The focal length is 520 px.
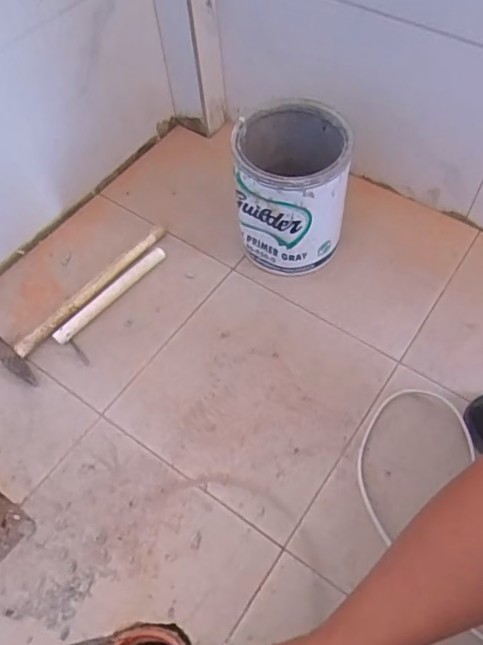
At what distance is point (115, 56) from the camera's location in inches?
35.62

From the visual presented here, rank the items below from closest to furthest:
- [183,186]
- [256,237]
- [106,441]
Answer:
[106,441]
[256,237]
[183,186]

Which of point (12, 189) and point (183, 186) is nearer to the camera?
point (12, 189)

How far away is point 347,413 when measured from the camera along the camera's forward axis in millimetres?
711

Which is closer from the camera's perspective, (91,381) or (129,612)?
(129,612)

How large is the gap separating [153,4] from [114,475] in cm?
80.1

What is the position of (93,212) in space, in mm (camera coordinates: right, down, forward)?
(-271, -203, 977)

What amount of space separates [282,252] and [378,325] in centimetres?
18.7

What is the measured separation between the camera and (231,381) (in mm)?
753

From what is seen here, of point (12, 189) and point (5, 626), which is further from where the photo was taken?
point (12, 189)

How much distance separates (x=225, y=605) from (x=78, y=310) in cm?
46.8

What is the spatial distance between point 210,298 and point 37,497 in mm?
371

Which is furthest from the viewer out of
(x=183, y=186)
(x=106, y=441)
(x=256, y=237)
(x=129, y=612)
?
(x=183, y=186)

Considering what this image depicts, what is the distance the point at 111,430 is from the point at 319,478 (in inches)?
11.40

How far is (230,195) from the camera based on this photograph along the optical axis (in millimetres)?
1002

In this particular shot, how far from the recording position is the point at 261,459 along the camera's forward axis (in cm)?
68.6

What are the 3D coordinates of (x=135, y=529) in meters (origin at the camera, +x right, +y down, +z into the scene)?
(-0.129, 0.256, 0.655)

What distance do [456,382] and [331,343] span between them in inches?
7.32

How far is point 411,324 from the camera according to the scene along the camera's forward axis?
0.777 meters

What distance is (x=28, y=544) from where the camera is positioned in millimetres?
660

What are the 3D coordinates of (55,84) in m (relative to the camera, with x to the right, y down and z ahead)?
(-0.290, -0.376, 0.835)

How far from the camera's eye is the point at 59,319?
81.3cm

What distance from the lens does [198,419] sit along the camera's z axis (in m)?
0.723
